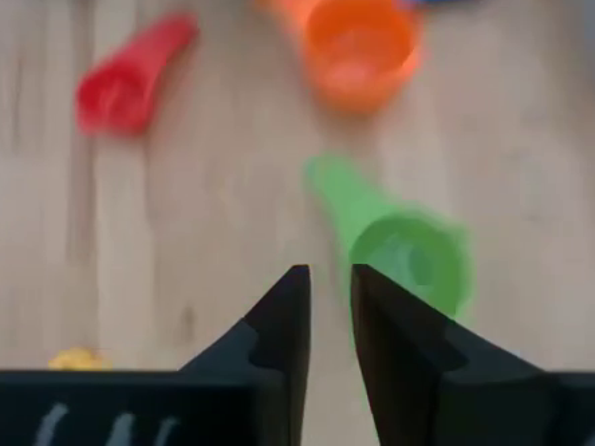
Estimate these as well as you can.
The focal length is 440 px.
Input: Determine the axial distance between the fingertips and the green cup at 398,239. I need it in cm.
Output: 17.0 centimeters
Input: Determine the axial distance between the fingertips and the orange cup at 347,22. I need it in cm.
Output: 26.6 centimeters
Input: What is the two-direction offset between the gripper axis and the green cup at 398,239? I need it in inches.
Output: 2.6 inches to the right; 2.6 inches down
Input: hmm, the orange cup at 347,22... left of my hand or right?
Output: right
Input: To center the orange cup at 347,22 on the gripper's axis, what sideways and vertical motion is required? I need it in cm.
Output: 3.7 centimeters to the right; 7.2 centimeters up
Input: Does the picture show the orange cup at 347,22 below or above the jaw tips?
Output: above
